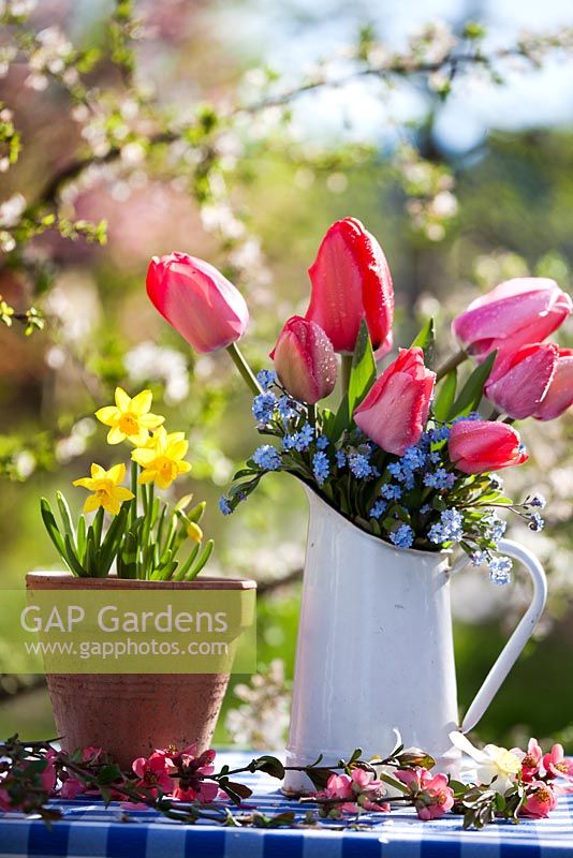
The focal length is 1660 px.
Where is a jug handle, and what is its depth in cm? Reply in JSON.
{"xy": [516, 636], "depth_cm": 87.0}
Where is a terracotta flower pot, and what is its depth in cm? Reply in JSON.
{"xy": [135, 696], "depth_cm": 85.1}
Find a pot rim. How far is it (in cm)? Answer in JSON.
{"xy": [137, 582], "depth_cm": 84.6}
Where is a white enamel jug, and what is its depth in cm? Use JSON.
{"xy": [382, 647], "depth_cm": 85.1}
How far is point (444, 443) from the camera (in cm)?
84.9
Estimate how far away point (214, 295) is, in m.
0.87
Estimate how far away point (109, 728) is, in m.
0.85
